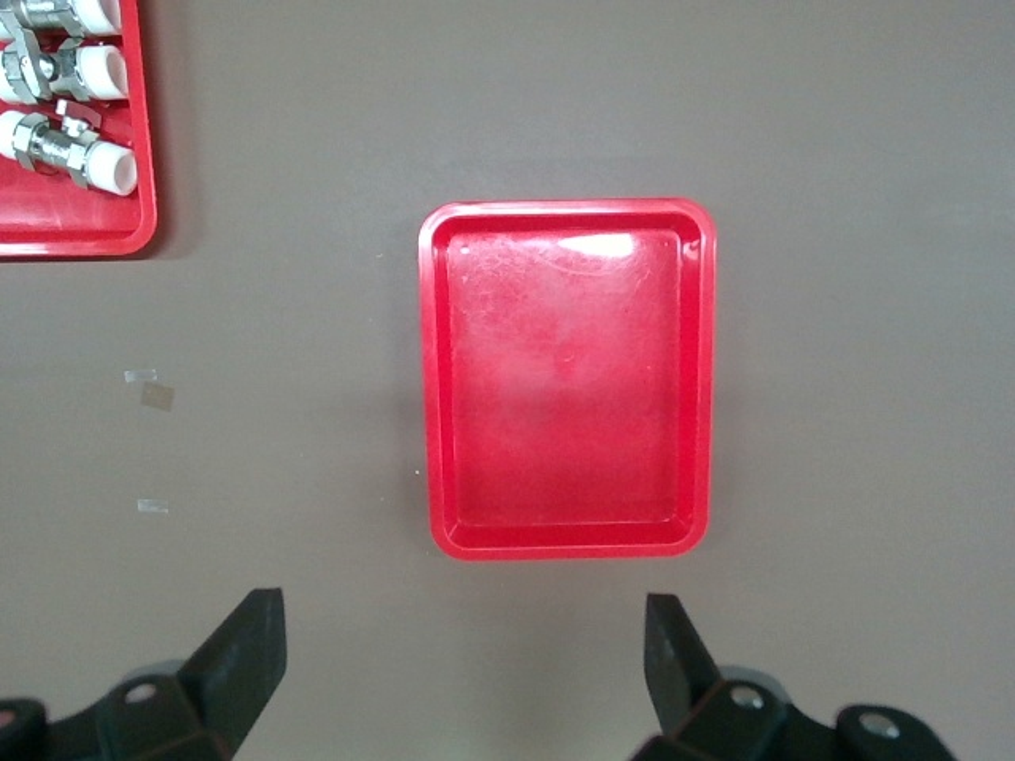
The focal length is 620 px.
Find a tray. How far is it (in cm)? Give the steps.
Pixel: (563, 382)
Opposite edges: (566, 200), (573, 558)
Span in pixels = sqrt((573 - 566)^2 + (558 - 200)^2) = 358 px
Actual span: about 33.2 cm
Distance from the camera = focal length * actual span / span in pixels = 620 * 33.2 / 358 = 57.5 cm
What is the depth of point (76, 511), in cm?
61.4
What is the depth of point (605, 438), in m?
0.598
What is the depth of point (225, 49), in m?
0.546
